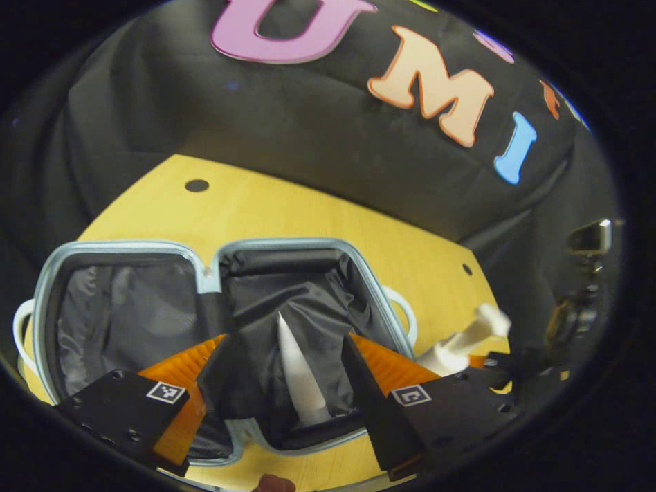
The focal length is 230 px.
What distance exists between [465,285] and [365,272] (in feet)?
1.54

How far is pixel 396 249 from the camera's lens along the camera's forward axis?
53.7 centimetres

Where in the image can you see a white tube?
(299, 373)

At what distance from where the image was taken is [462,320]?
0.46m

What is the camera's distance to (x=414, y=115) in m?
0.38

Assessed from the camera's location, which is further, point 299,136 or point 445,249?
point 445,249

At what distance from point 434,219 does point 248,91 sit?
2.046 feet

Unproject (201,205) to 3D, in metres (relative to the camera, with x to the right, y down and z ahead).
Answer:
(-0.244, -0.093, 0.375)

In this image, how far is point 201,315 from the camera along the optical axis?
189 millimetres

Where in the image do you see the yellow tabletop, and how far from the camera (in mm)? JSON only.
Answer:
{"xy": [293, 210], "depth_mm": 471}

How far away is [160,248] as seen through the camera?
0.679ft

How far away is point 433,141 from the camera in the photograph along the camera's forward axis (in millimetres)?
429

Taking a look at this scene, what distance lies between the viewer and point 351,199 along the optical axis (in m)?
0.58

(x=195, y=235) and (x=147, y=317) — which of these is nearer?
(x=147, y=317)

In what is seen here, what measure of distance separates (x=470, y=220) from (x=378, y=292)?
0.55 metres

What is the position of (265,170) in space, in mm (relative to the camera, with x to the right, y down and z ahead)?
(-150, -215, 505)

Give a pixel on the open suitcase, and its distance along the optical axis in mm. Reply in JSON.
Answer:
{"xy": [209, 272], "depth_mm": 220}

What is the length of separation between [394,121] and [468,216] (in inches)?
16.65

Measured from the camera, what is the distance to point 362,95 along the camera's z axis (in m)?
0.35

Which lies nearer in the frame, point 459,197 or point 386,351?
point 386,351
